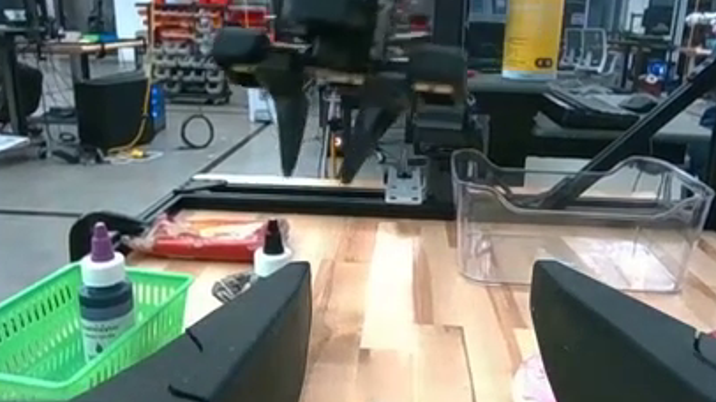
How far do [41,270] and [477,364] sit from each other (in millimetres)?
2573

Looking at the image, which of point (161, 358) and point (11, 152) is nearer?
point (161, 358)

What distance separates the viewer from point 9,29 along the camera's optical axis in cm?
361.5

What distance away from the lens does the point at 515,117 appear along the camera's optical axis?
1080 mm

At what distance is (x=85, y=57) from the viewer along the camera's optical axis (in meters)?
4.409

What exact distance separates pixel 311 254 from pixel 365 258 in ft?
0.205

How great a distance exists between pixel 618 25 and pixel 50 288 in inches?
181.60

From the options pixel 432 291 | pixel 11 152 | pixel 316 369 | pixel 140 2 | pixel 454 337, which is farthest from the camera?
pixel 140 2

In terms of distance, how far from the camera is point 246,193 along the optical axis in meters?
0.835

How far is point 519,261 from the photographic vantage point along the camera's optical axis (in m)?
0.578

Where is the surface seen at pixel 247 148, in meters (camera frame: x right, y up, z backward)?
(-0.877, 0.419, -4.589)

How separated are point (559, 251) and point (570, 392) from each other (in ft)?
1.666

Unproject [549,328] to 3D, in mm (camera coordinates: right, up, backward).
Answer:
(33, -22, -98)

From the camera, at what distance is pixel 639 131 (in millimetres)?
722

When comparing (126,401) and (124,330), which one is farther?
(124,330)

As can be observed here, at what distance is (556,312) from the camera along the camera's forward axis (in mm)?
95

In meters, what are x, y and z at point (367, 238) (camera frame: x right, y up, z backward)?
(0.012, -0.046, -0.703)

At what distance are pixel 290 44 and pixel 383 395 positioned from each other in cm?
26.0

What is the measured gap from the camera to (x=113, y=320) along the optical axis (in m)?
0.395

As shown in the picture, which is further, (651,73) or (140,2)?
(140,2)

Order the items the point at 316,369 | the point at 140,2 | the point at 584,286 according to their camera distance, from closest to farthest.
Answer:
the point at 584,286 → the point at 316,369 → the point at 140,2

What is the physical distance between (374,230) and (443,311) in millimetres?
218

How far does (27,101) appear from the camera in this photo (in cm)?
416.9
